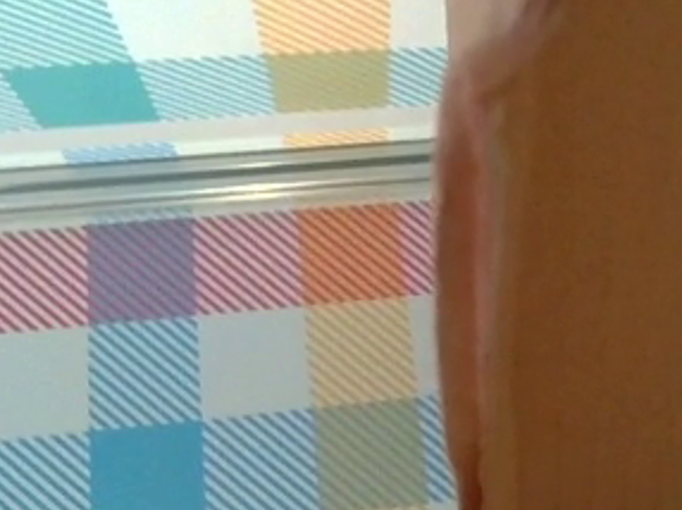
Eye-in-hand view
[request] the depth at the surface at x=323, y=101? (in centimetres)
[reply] 74.2 cm
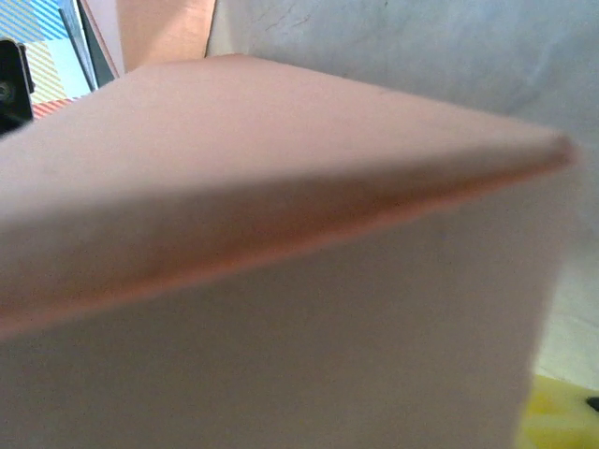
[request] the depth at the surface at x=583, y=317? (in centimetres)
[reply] 7.0 cm
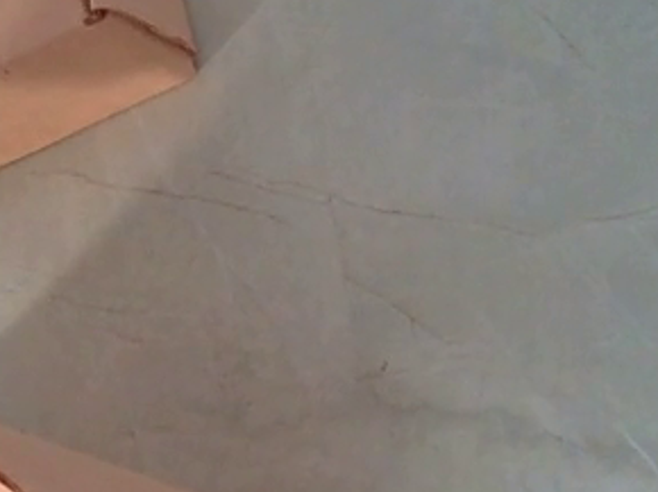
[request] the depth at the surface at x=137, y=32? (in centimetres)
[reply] 18.7 cm
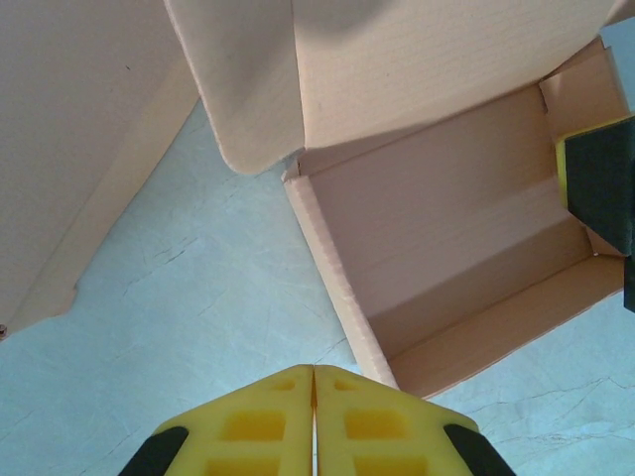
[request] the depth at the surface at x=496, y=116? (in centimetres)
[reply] 20.0 cm
